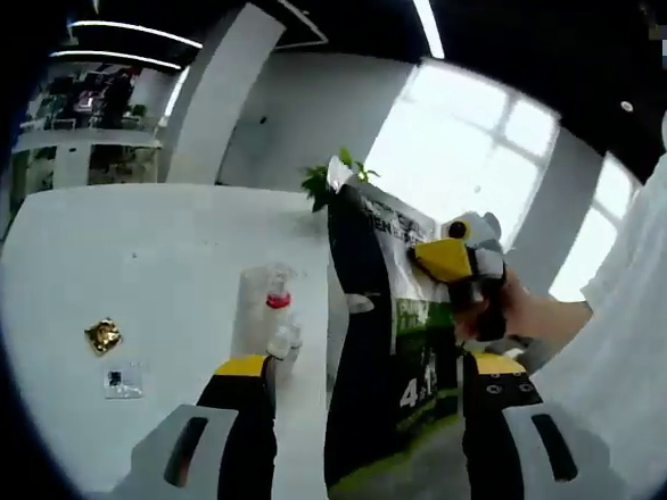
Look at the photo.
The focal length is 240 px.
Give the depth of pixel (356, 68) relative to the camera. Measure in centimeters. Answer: 230.6 cm or so.
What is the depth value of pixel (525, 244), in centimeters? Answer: Roughly 174.8 cm from the viewpoint.
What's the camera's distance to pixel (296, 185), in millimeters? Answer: It's 2790 mm away.
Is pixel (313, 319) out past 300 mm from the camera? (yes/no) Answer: Yes
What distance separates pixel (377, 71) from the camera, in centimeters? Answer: Pixel (377, 71) sits about 221.9 cm away.
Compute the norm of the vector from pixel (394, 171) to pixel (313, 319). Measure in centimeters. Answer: approx 215.4 cm
